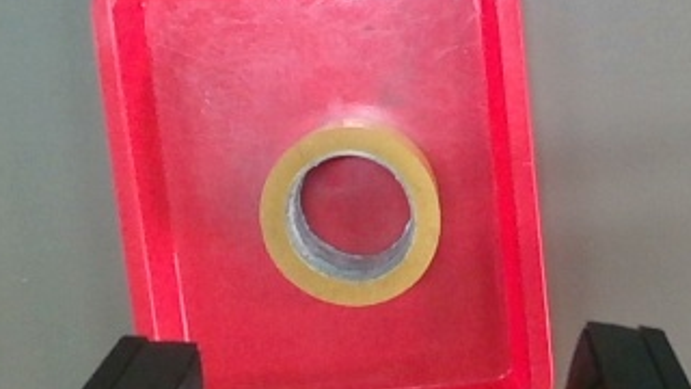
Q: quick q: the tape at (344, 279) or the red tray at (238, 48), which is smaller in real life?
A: the tape
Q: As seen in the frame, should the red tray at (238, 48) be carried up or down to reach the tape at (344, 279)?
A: down
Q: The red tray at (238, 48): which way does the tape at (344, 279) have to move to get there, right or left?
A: left
